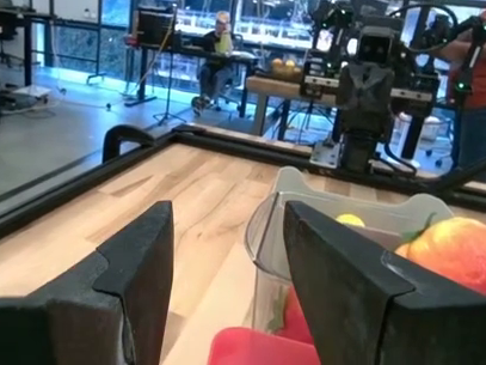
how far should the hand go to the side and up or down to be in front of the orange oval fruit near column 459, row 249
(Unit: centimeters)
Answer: 18.3 cm to the right; 10.5 cm down.
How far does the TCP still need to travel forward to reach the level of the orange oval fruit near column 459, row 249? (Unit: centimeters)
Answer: Approx. 14.3 cm.
